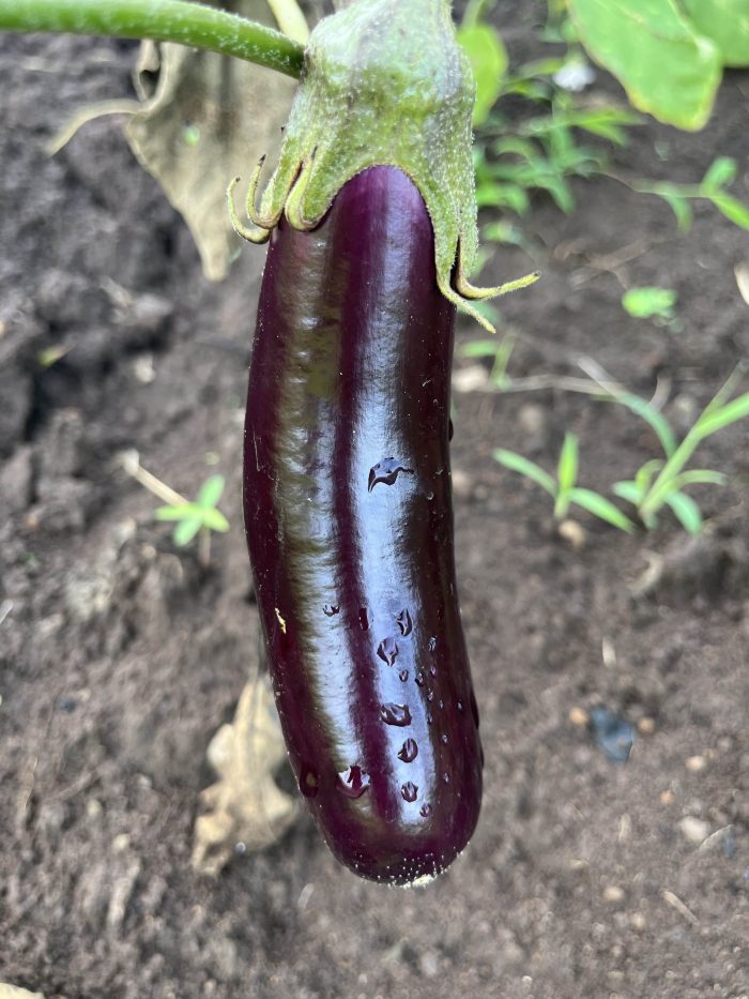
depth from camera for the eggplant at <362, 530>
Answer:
30 centimetres.
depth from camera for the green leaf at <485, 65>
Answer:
46 centimetres.
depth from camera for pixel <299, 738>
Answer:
31 centimetres.
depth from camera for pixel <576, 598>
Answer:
45 centimetres.
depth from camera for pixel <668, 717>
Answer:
42 centimetres.
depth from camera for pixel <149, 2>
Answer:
27 centimetres.
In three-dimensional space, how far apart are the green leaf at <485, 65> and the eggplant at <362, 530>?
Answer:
23 centimetres.
